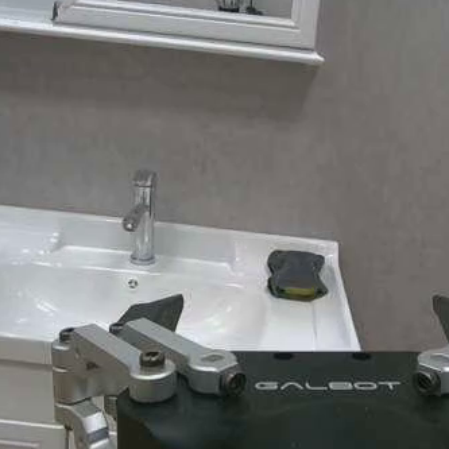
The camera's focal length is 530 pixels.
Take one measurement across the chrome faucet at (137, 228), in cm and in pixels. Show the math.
True size ≈ 19.0 cm
Edges: (137, 263), (139, 170)
Size in the image = √((139 − 137)² + (263 − 170)²) = 93 px
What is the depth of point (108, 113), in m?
1.070
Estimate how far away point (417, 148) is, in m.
1.054
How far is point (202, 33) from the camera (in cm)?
92.9
